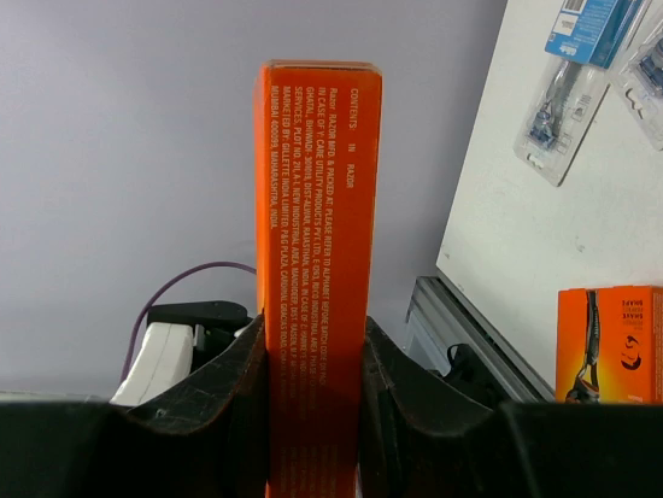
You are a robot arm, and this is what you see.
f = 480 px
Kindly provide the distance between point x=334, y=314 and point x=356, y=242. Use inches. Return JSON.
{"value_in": 0.7}
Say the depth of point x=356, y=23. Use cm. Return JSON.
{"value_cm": 66.1}
